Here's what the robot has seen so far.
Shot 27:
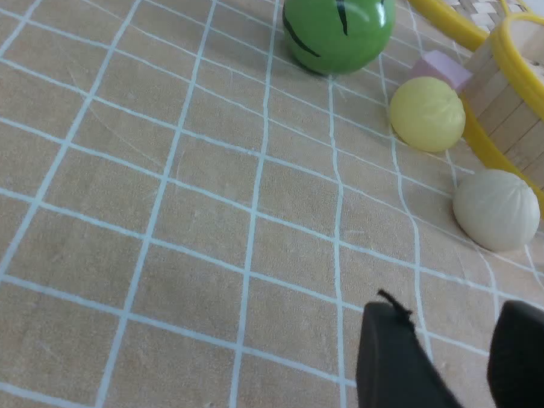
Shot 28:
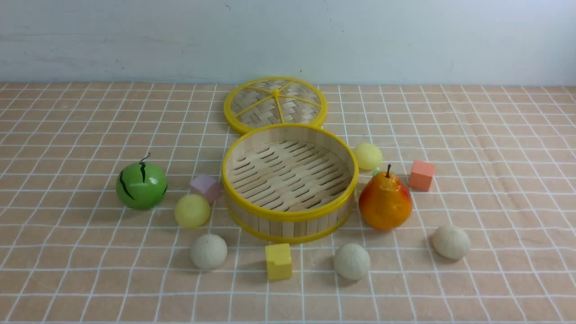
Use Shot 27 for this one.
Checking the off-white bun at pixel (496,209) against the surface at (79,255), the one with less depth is the surface at (79,255).
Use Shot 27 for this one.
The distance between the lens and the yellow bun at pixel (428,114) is fourteen inches.
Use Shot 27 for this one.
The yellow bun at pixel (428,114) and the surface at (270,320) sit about eight inches from each other.
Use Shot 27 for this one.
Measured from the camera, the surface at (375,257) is eleven inches away.
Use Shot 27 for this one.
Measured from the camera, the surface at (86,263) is eight inches away.
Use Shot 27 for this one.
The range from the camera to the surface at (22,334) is seven inches.
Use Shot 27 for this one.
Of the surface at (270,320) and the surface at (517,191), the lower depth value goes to the surface at (270,320).
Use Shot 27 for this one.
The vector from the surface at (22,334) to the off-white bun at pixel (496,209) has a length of ten inches.
